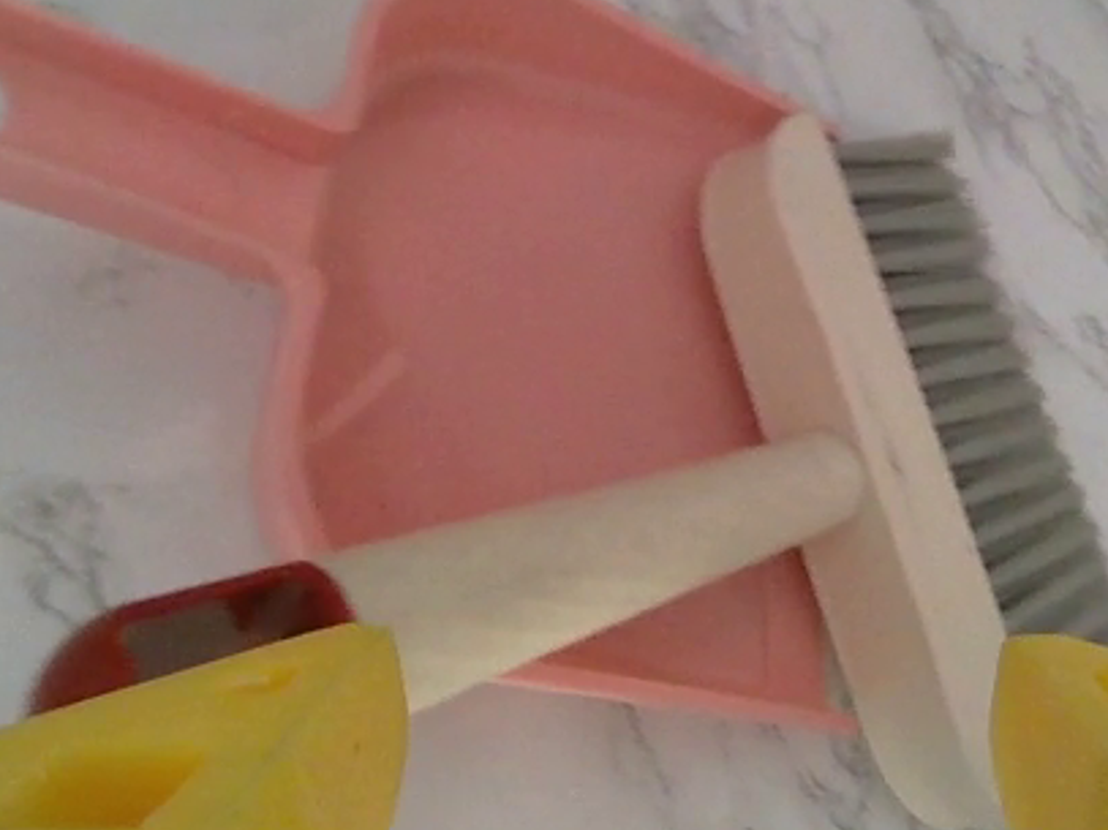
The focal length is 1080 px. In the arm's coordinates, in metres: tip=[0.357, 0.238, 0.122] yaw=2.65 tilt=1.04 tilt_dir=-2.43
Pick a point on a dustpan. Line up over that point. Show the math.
Dustpan: at (472, 235)
Where the gripper would land: (354, 762)
Gap right in the picture ~ 0.007 m
Gap up in the picture ~ 0.099 m
Picture right, in the arm's axes = (cos(yaw), sin(yaw)) = (cos(2.65), sin(2.65)) = (-0.882, 0.472)
Picture up, in the arm's axes = (-sin(yaw), cos(yaw)) = (-0.472, -0.882)
Move = gap right * picture right + gap up * picture up = 0.007 * (-0.882, 0.472) + 0.099 * (-0.472, -0.882) = (-0.053, -0.084) m
New position = tip + move = (0.357, 0.238) + (-0.053, -0.084) = (0.304, 0.154) m
Distance to move = sqrt((-0.053)**2 + (-0.084)**2) = 0.099 m
Lined up to begin with (within 0.02 m)? 0.099 >= 0.02, so no
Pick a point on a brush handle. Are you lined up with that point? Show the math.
Brush handle: at (485, 594)
Where the gripper would land: (354, 762)
Gap right in the picture ~ 0.003 m
Gap up in the picture ~ 0.018 m
Picture right, in the arm's axes = (cos(yaw), sin(yaw)) = (cos(2.65), sin(2.65)) = (-0.882, 0.472)
Picture up, in the arm's axes = (-sin(yaw), cos(yaw)) = (-0.472, -0.882)
Move = gap right * picture right + gap up * picture up = 0.003 * (-0.882, 0.472) + 0.018 * (-0.472, -0.882) = (-0.011, -0.014) m
New position = tip + move = (0.357, 0.238) + (-0.011, -0.014) = (0.346, 0.224) m
Distance to move = sqrt((-0.011)**2 + (-0.014)**2) = 0.018 m
Lined up (within 0.02 m)? 0.018 < 0.02, so yes
